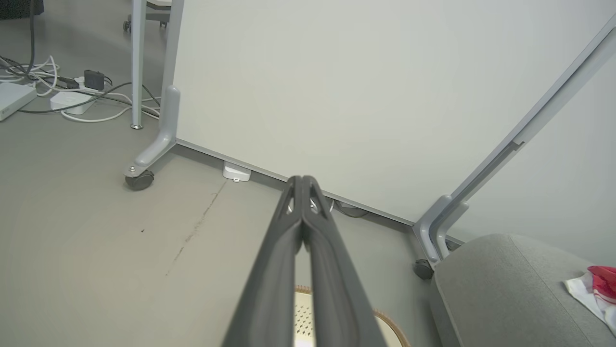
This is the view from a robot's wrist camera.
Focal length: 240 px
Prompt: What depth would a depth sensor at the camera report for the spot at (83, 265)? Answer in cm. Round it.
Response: 46

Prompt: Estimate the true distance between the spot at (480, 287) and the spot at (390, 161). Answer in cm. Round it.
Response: 41

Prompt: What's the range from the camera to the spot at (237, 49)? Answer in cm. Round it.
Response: 62

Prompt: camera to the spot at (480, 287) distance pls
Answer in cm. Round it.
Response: 53

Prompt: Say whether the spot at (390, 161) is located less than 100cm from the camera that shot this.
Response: yes

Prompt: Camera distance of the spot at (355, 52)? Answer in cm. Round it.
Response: 60

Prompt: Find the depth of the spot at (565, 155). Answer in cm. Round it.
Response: 72

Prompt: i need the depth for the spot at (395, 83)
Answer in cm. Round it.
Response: 64

